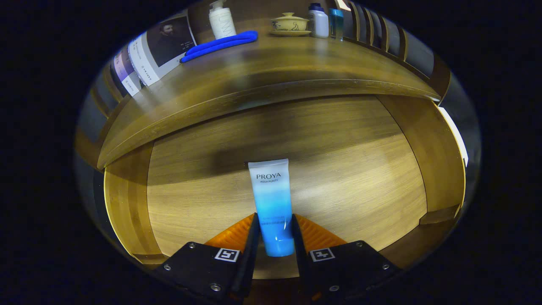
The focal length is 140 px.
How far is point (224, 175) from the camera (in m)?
0.173
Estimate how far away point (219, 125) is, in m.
0.208
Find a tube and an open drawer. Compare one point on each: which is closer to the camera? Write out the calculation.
Tube: at (273, 208), depth ≈ 12.5 cm
Open drawer: at (347, 178), depth ≈ 15.6 cm
Comparison: 12.5 < 15.6
Answer: tube
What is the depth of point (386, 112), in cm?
19.0
